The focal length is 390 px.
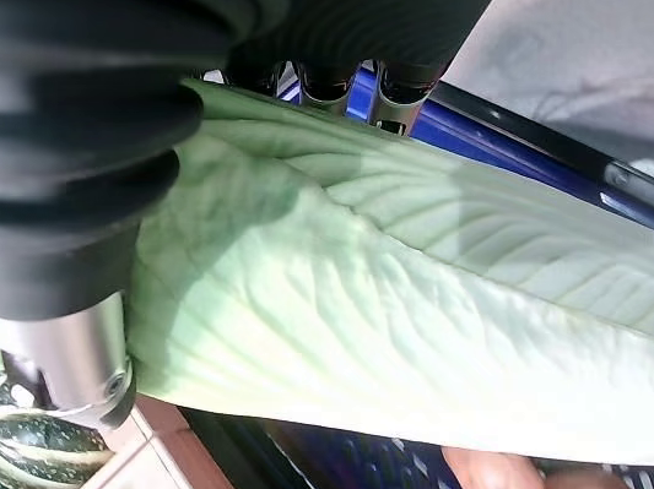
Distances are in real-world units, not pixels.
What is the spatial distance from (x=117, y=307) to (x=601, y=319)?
0.128 meters

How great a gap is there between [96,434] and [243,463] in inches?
4.98

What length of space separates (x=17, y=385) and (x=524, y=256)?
0.414 ft

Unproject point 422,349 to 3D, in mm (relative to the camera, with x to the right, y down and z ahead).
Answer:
(25, 28, 105)

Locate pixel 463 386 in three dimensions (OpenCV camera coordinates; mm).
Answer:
(37, 40, 110)

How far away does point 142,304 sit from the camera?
9.0 centimetres

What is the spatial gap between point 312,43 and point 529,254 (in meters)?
0.080

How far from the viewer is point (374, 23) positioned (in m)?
0.082

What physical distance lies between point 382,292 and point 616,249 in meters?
0.076

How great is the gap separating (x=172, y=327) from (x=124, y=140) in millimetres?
56

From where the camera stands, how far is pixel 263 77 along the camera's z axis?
0.384 ft

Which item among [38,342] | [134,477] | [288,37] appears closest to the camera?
[38,342]

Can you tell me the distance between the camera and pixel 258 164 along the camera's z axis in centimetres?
9.6

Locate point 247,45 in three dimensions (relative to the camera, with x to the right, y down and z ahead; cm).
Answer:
(-1.7, -4.2, 8.4)

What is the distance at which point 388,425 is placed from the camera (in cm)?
11.2

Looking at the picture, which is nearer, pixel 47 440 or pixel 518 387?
pixel 518 387

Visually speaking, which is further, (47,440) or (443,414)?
(47,440)

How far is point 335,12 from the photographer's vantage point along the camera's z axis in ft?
0.249

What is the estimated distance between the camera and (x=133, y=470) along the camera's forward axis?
257 millimetres

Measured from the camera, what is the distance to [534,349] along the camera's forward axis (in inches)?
4.42

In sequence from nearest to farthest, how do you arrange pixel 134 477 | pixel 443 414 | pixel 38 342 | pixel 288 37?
1. pixel 38 342
2. pixel 288 37
3. pixel 443 414
4. pixel 134 477

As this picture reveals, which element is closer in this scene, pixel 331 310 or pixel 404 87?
pixel 331 310

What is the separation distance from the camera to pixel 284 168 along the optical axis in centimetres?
9.7
